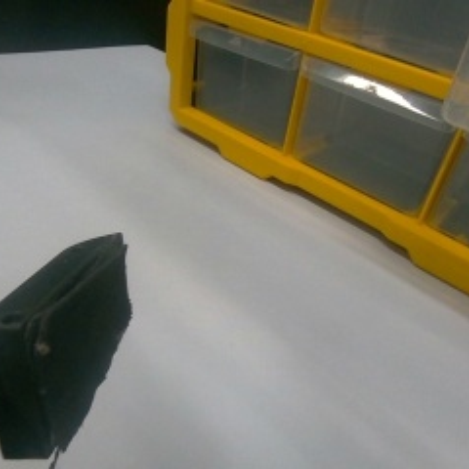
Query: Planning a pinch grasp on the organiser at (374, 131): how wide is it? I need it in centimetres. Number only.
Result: 10.7
